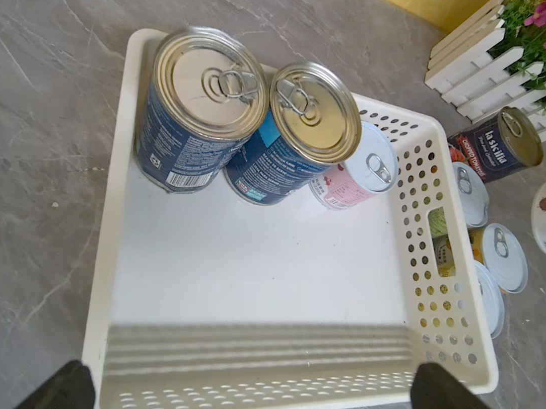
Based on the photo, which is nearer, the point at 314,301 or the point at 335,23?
the point at 314,301

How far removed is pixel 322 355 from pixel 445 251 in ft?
0.553

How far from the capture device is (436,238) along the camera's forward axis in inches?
15.32

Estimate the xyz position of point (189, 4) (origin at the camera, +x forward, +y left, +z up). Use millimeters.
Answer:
(383, 100, 222)

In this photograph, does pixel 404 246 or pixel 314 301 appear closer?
pixel 314 301

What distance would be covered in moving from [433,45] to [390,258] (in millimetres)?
401

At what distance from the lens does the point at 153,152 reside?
0.260 metres

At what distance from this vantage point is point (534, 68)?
0.483 metres

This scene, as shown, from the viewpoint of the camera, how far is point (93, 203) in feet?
0.906

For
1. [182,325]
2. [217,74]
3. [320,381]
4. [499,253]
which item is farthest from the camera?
[499,253]

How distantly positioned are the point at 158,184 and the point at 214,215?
0.195 feet

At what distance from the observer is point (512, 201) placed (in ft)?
1.883

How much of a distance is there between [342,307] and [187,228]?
0.592 feet

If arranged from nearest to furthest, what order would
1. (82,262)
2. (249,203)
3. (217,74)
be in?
(217,74) < (82,262) < (249,203)

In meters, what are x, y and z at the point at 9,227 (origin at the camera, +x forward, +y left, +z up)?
(0.243, 0.202, -0.016)

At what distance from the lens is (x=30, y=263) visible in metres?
0.244

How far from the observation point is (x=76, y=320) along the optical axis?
249 millimetres

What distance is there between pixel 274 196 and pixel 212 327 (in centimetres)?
12.3

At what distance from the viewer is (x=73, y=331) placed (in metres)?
0.246

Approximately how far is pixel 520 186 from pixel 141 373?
63.2cm

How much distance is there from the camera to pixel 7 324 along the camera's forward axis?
22.8 centimetres

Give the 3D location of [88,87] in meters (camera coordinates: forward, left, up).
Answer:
(0.299, 0.174, 0.104)

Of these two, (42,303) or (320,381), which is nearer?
(42,303)
